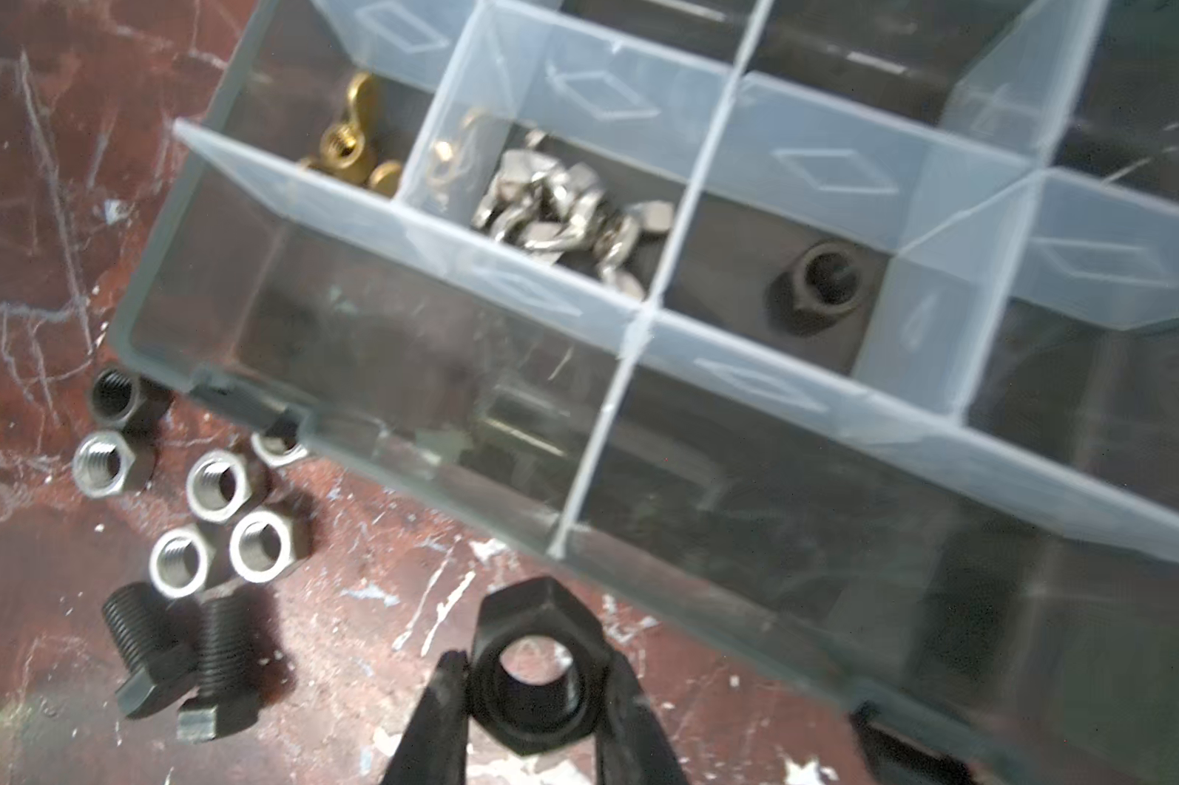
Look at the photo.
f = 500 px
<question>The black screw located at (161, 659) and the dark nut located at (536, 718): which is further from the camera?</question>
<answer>The black screw</answer>
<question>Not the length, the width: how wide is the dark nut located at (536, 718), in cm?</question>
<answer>2.3 cm</answer>
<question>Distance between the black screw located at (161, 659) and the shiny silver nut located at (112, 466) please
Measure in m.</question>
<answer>0.078 m</answer>
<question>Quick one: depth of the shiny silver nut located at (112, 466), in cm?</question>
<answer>20.1 cm</answer>
